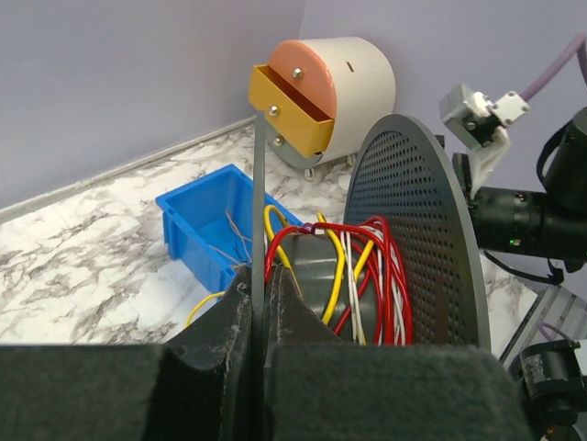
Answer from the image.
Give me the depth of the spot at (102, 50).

About 621 mm from the camera.

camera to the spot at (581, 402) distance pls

It's about 474 mm away.

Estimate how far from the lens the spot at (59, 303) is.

565 mm, roughly.

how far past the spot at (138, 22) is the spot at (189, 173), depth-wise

by 171 mm

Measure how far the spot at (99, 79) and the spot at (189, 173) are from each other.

It's about 236 mm.

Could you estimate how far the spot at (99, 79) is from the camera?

Approximately 646 mm.

